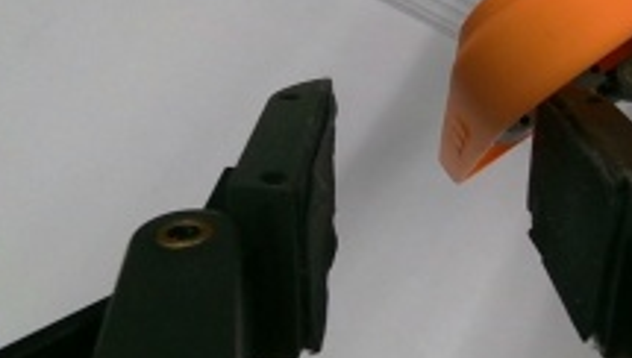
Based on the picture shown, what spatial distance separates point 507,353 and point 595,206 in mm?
220

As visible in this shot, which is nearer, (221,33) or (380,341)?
(380,341)

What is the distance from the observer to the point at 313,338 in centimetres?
8.9

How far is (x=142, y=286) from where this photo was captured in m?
0.070

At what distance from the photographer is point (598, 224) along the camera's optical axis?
0.080 m

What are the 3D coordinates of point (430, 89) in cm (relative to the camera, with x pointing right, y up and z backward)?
(6.2, 4.9, -33.9)

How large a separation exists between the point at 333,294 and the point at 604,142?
0.708 ft

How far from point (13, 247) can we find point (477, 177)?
213 millimetres

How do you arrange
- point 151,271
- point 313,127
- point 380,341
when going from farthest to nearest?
point 380,341 > point 313,127 > point 151,271

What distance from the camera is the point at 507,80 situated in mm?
100

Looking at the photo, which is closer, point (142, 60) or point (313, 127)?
point (313, 127)

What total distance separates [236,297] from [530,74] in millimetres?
59

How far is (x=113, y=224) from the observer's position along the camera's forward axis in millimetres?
298

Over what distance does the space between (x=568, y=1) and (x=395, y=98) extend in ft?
0.791

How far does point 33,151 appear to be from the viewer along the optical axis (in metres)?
0.311

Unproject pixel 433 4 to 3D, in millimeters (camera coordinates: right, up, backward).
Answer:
(68, 102, -361)

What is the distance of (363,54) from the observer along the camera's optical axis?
34.6 cm

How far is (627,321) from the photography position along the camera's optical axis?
0.080m

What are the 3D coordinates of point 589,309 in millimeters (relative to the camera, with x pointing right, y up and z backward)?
(37, -18, -84)

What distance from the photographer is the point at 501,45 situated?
3.91 inches

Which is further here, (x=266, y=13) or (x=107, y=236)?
(x=266, y=13)

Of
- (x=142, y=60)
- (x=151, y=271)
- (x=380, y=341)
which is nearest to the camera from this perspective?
(x=151, y=271)

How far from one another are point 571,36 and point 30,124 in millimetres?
281
